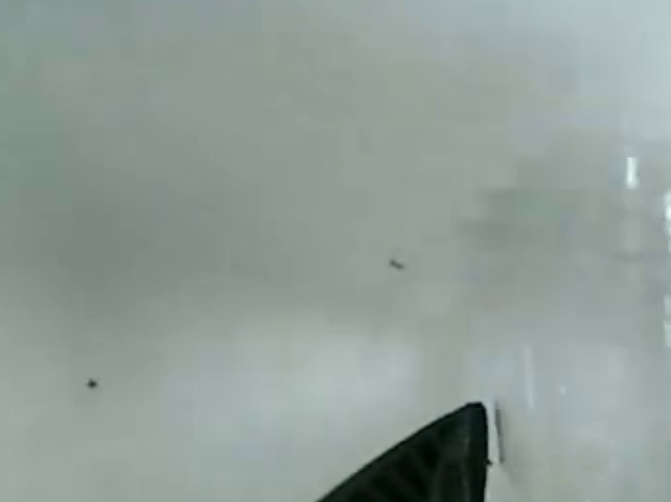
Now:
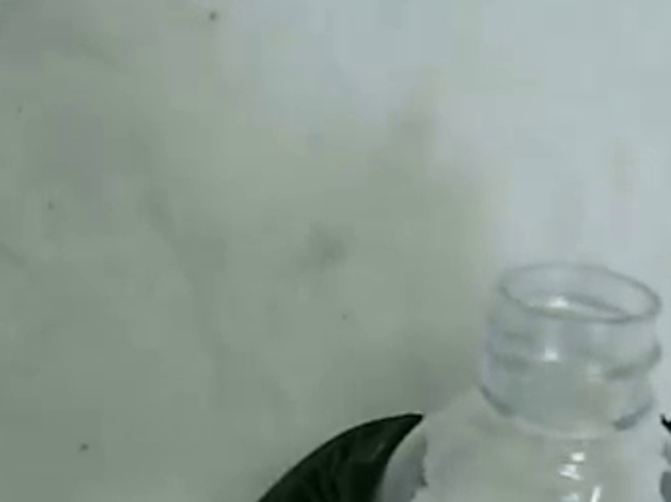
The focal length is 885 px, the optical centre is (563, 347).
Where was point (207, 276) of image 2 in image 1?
out of view
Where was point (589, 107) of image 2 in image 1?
out of view
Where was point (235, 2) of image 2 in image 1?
out of view
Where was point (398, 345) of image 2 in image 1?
out of view
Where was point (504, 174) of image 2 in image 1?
out of view
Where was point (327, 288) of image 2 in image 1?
out of view
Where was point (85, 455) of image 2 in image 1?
out of view
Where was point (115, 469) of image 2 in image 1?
out of view
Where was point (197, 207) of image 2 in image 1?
out of view
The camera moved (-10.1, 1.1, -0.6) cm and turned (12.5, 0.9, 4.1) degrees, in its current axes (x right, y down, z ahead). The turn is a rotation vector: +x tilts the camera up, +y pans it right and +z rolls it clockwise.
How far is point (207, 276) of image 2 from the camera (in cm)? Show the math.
Match in image 1: out of view, so can't triangulate
Depth by eye ≈ 12.7 cm
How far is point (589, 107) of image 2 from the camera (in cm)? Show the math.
Match in image 1: out of view, so can't triangulate
Depth by eye ≈ 12.4 cm
